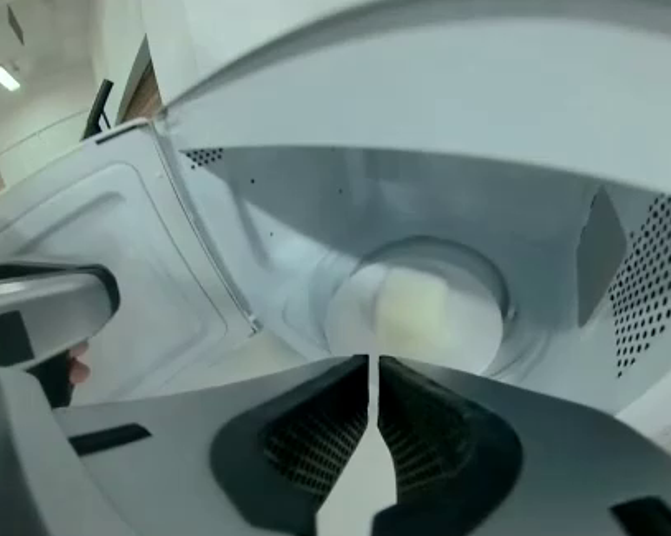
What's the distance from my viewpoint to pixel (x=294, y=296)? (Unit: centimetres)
approx. 29.0cm
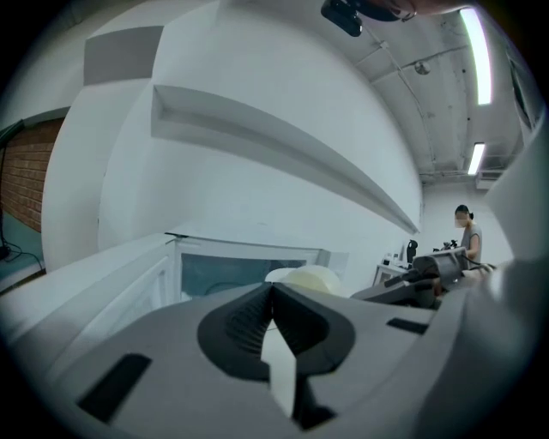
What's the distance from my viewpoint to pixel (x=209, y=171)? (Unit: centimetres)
approx. 48.4cm
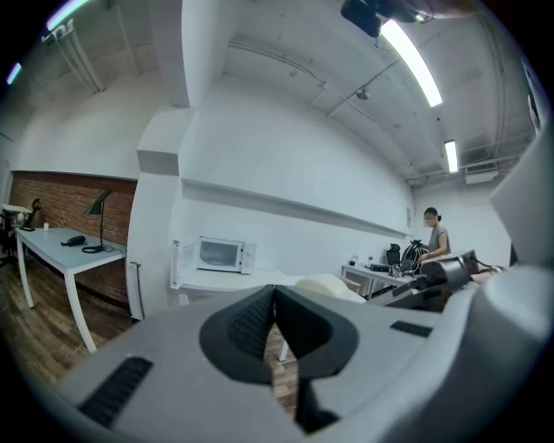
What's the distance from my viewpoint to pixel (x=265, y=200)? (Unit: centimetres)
approx. 138.6cm
